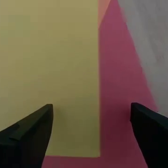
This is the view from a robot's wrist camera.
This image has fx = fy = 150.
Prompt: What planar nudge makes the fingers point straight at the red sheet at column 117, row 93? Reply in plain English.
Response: 0.022 meters right and 0.008 meters up to line up with the red sheet at column 117, row 93.

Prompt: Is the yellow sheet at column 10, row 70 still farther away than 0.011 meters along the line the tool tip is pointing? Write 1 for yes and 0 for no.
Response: 1

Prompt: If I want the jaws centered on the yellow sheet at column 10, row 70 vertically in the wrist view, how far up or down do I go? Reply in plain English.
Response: Around 0.023 meters up, I think.

